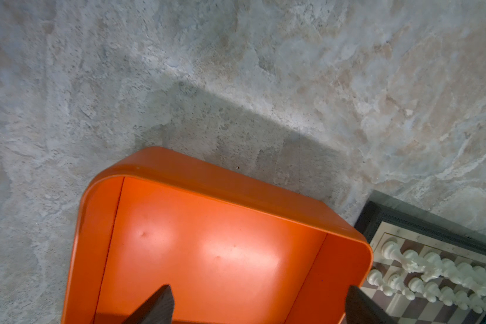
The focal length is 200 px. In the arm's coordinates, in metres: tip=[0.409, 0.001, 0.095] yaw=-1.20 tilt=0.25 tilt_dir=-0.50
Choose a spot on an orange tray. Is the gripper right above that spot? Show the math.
Orange tray: pixel (260, 260)
Going straight down, the gripper lands at: (238, 214)
Offset right in the picture ≈ 0.019 m
Offset up in the picture ≈ -0.047 m
Picture right, in the arm's axes = (cos(yaw), sin(yaw)) = (cos(-1.20), sin(-1.20)) = (0.362, -0.932)
Picture up, in the arm's axes = (-sin(yaw), cos(yaw)) = (0.932, 0.362)
Move = offset right × picture right + offset up × picture up = 0.019 × (0.362, -0.932) + (-0.047) × (0.932, 0.362) = (-0.037, -0.035) m
Target = tip + move = (0.409, 0.001) + (-0.037, -0.035) = (0.372, -0.034) m
Length of the move = √((-0.037)² + (-0.035)²) = 0.051 m
Lined up (within 0.02 m)? 0.051 ≥ 0.02, so no
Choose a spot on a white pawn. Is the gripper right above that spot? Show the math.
White pawn: pixel (396, 284)
Going straight down, the gripper lands at: (238, 214)
Offset right in the picture ≈ 0.169 m
Offset up in the picture ≈ -0.088 m
Picture right, in the arm's axes = (cos(yaw), sin(yaw)) = (cos(-1.20), sin(-1.20)) = (0.362, -0.932)
Picture up, in the arm's axes = (-sin(yaw), cos(yaw)) = (0.932, 0.362)
Move = offset right × picture right + offset up × picture up = 0.169 × (0.362, -0.932) + (-0.088) × (0.932, 0.362) = (-0.021, -0.189) m
Target = tip + move = (0.409, 0.001) + (-0.021, -0.189) = (0.388, -0.188) m
Length of the move = √((-0.021)² + (-0.189)²) = 0.190 m
Lined up (within 0.02 m)? 0.190 ≥ 0.02, so no
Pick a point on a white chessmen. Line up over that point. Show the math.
White chessmen: pixel (416, 287)
Going straight down, the gripper lands at: (238, 214)
Offset right in the picture ≈ 0.201 m
Offset up in the picture ≈ -0.101 m
Picture right, in the arm's axes = (cos(yaw), sin(yaw)) = (cos(-1.20), sin(-1.20)) = (0.362, -0.932)
Picture up, in the arm's axes = (-sin(yaw), cos(yaw)) = (0.932, 0.362)
Move = offset right × picture right + offset up × picture up = 0.201 × (0.362, -0.932) + (-0.101) × (0.932, 0.362) = (-0.021, -0.224) m
Target = tip + move = (0.409, 0.001) + (-0.021, -0.224) = (0.388, -0.223) m
Length of the move = √((-0.021)² + (-0.224)²) = 0.225 m
Lined up to begin with (within 0.02 m)? 0.225 ≥ 0.02, so no
